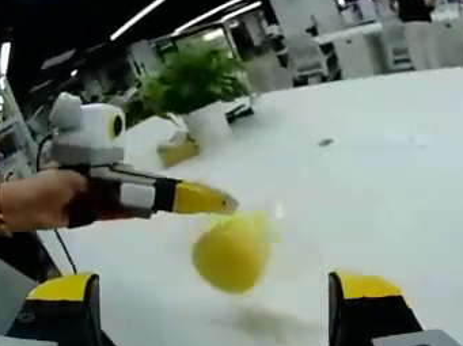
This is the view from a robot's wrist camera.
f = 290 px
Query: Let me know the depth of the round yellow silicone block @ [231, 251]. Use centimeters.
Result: 27.1 cm
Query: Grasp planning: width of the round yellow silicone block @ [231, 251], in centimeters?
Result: 7.4 cm
